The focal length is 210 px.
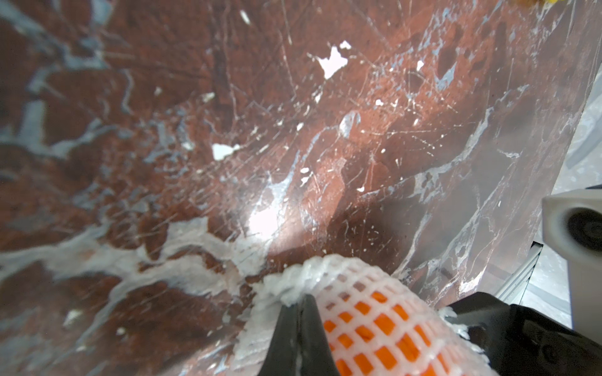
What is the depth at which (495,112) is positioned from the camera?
0.502ft

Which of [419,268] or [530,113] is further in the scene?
[530,113]

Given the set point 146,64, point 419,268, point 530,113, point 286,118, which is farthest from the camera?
point 530,113

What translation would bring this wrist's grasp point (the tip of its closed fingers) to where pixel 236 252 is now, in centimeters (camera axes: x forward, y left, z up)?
(-1.5, 2.4, 2.7)

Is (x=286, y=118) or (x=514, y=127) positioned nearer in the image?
(x=286, y=118)

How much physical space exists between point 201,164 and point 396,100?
0.294ft

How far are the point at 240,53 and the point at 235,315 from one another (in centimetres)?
9.2

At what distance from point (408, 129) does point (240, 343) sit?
12.6 centimetres

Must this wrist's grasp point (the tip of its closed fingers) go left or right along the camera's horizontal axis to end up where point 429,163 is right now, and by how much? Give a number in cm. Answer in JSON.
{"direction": "right", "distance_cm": 7.9}

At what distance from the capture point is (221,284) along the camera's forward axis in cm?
8.1

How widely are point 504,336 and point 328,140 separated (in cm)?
17.5

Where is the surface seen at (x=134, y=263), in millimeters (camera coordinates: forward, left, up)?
(64, 50, -22)

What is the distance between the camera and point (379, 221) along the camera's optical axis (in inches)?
4.76

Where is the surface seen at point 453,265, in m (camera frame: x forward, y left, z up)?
(0.201, -0.147, -0.070)

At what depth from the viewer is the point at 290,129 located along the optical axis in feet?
0.253

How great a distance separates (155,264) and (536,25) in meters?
0.260

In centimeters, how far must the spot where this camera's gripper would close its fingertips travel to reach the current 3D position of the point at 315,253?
2.3

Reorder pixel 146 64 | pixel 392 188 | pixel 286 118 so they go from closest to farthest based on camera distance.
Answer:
pixel 146 64
pixel 286 118
pixel 392 188

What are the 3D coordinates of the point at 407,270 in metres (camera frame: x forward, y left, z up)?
(0.156, -0.080, -0.058)

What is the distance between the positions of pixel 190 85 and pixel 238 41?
0.060ft

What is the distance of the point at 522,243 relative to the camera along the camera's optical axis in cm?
32.3

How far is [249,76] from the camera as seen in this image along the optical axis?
0.065m

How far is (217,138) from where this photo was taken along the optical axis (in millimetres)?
66

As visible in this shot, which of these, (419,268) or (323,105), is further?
(419,268)

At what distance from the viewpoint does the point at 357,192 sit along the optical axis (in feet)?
0.343

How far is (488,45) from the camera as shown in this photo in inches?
4.91

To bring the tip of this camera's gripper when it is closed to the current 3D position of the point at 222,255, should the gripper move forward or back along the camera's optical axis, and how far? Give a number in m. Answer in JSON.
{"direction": "back", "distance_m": 0.017}
